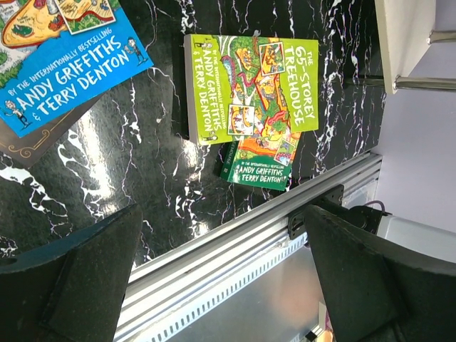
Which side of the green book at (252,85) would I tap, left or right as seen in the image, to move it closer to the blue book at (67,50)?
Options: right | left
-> right
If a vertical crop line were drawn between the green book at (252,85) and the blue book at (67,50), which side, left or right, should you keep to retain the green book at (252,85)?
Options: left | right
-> right
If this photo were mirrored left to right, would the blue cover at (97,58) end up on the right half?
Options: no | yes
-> yes
